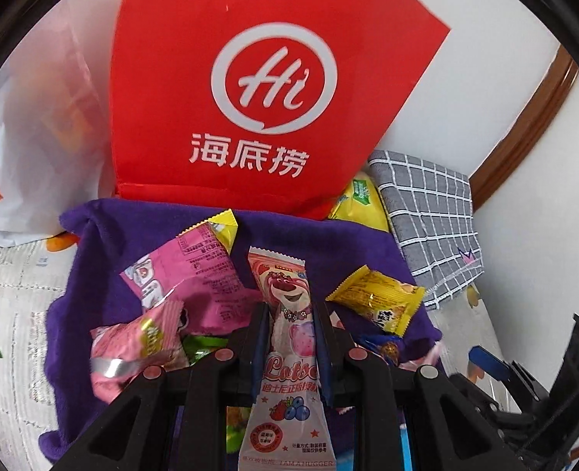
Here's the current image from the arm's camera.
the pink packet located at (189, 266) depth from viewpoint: 13 cm
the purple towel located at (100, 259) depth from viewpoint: 15 cm
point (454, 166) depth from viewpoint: 42 cm
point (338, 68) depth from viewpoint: 13 cm
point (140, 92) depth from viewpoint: 11 cm
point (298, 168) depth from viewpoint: 20 cm
